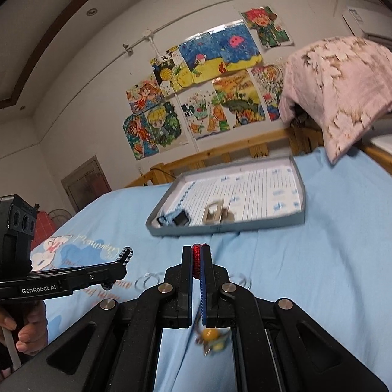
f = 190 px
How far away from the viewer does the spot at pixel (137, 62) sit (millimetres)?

Looking through the camera, the spot at pixel (137, 62) is about 1122 millimetres away.

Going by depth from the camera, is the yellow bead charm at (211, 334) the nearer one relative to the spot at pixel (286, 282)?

Yes

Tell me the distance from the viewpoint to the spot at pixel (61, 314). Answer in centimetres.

Relative to the camera, the spot at pixel (61, 314) sits at a depth of 21.6 centimetres.

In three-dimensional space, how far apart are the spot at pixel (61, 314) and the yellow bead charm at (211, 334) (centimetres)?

From the spot at pixel (61, 314) to the yellow bead charm at (211, 334) it is 28.1 centimetres.

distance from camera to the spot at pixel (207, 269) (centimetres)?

The spot at pixel (207, 269) appears at a camera distance of 9.6 centimetres.

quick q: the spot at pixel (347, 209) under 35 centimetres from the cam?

Yes

